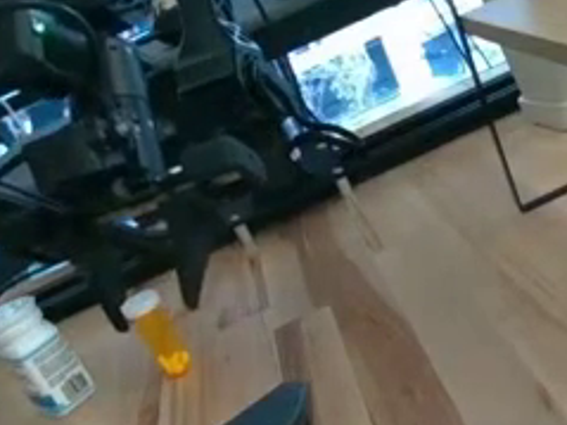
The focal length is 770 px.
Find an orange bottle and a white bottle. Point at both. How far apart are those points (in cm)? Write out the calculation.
Orange bottle: pixel (148, 312), depth ≈ 53.5 cm
White bottle: pixel (27, 338), depth ≈ 53.3 cm
Offset across the image ≈ 8.6 cm
Depth offset = 53.5 - 53.3 = 0.2 cm
Total distance = √(offset across the image² + depth offset²) = √(8.6² + 0.2²) = 8.6 cm
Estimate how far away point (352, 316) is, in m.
0.521
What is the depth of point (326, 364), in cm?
48.1
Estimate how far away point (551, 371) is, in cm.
38.9
